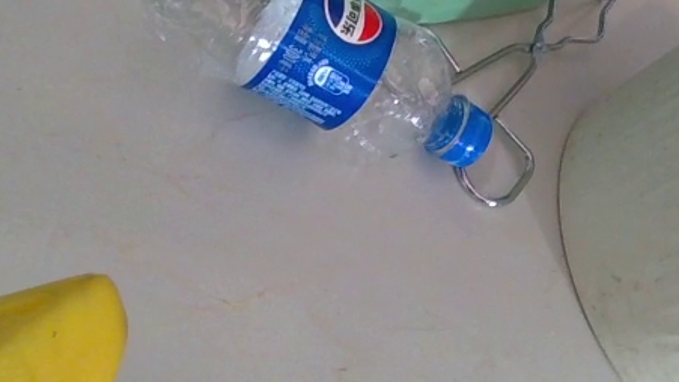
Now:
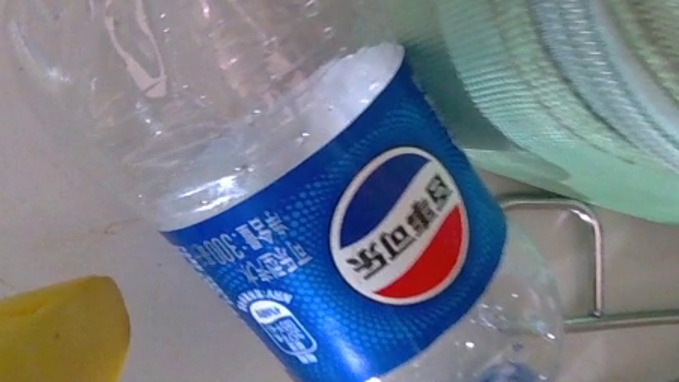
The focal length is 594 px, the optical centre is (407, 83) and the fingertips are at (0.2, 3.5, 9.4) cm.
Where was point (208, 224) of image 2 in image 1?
[282, 44]
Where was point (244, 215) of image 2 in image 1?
[294, 31]
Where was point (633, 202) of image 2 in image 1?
out of view
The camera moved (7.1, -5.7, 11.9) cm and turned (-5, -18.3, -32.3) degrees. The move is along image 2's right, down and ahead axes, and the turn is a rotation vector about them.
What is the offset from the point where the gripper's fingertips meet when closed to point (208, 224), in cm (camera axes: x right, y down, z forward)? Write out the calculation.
In image 1: (282, 44)
Lens distortion: small
With the camera's turn undone = (282, 44) rotated by (5, 18.3, 32.3) degrees = (519, -14)
Shift in x = 519 - 208 = 311 px
Pixels from centre = 519 - 407 = 112 px
Depth = (focal length · move right - pixels from centre · move ahead) / shift = (594 · 7.1 - 112 · 11.9) / 311 = (4217.4 - 1332.8) / 311 = 2884.6 / 311 = 9.3 cm
Right of the camera = (x - centre x) · depth / focal length = (208 - 407) · 9.3 / 594 = -3.1 cm
Down from the camera = (y - centre y) · depth / focal length = (224 - 83) · 9.3 / 594 = 2.2 cm
From the fingertips = (right, down, depth) - fingertips = (-3.1, 2.2, 9.3) - (0.2, 3.5, 9.4) = (-3.3, -1.3, -0.1) cm
Between the fingers? maybe
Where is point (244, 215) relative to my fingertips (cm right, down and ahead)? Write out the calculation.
In image 1: (294, 31)
Lens distortion: small
With the camera's turn undone = (294, 31) rotated by (5, 18.3, 32.3) degrees = (536, -20)
Shift in x = 536 - 244 = 292 px
Pixels from centre = 536 - 407 = 129 px
Depth = (focal length · move right - pixels from centre · move ahead) / shift = (594 · 7.1 - 129 · 11.9) / 292 = (4217.4 - 1535.1) / 292 = 2682.3 / 292 = 9.2 cm
Right of the camera = (x - centre x) · depth / focal length = (244 - 407) · 9.2 / 594 = -2.5 cm
Down from the camera = (y - centre y) · depth / focal length = (215 - 83) · 9.2 / 594 = 2.0 cm
From the fingertips = (right, down, depth) - fingertips = (-2.5, 2.0, 9.2) - (0.2, 3.5, 9.4) = (-2.7, -1.5, -0.2) cm
Between the fingers? maybe
